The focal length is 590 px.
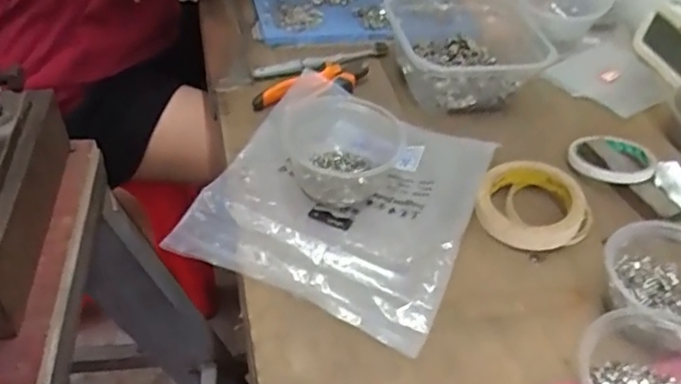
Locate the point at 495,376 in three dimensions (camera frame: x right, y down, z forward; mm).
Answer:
(120, 142, 458)

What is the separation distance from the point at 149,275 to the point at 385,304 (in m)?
0.45

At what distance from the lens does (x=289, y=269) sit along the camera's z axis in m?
0.51

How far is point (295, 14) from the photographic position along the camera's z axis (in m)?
0.78

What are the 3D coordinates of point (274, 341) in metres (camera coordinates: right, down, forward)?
(-0.051, 0.115, 0.460)

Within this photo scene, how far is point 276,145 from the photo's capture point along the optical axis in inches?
23.41

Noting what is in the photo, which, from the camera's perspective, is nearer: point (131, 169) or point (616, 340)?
point (616, 340)

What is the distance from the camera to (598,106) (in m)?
0.70

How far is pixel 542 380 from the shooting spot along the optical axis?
0.46 m

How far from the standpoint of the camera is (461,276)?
0.51 m

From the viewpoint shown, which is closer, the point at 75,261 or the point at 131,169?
the point at 75,261

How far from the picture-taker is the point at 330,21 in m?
0.79

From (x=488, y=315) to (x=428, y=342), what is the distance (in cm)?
6.1

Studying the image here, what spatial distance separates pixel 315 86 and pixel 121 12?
32.8 centimetres

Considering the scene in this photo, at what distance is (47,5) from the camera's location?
753mm

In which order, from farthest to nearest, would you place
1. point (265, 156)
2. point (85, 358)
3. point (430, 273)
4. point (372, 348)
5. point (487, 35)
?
point (85, 358) > point (487, 35) > point (265, 156) > point (430, 273) > point (372, 348)

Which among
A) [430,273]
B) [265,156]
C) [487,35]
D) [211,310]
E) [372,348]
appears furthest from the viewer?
[211,310]

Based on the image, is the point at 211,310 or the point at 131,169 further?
the point at 211,310

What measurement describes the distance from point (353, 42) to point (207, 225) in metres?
0.35

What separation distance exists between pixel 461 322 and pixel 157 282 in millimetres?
498

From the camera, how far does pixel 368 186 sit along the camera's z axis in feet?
1.89

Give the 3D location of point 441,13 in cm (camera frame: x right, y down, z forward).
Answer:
(13.5, -24.0, 79.8)

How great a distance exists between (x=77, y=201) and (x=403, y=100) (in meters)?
0.38
